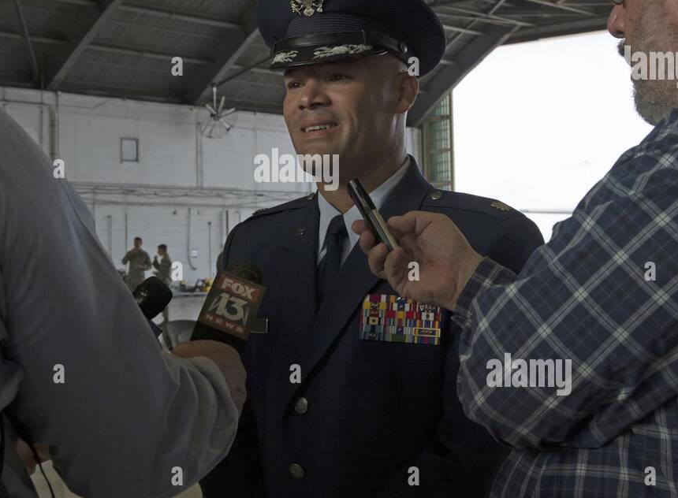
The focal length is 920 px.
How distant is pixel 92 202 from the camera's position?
68.8 feet

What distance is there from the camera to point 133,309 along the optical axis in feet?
4.53

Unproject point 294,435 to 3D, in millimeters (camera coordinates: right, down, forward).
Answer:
(-103, 428, 2147)

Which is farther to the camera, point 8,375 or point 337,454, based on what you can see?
point 337,454

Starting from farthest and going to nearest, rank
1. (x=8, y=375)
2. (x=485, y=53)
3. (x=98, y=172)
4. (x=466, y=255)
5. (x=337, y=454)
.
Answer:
(x=485, y=53) → (x=98, y=172) → (x=337, y=454) → (x=466, y=255) → (x=8, y=375)

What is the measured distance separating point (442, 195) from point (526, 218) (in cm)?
21

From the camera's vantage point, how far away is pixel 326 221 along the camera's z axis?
2.42 metres

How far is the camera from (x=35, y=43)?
63.3ft

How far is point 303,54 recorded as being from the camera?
7.65ft

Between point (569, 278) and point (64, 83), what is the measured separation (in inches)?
797

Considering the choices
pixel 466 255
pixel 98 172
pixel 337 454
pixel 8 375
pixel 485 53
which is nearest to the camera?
pixel 8 375

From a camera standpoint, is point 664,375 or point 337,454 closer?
point 664,375

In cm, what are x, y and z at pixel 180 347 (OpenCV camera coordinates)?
(-30, 19, 176)

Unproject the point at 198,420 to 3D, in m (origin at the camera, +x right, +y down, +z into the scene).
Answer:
(-0.23, 0.28, 1.50)

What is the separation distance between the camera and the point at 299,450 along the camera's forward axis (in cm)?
214

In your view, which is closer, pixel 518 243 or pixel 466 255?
pixel 466 255

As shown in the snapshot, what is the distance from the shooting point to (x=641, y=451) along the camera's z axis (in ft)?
4.64

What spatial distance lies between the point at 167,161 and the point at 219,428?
21.6 metres

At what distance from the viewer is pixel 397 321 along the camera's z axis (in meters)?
2.11

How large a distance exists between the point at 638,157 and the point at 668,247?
15 centimetres

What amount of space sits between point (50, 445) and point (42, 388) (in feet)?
0.36

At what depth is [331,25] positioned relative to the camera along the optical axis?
2.40m

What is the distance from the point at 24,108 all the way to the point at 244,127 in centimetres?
628
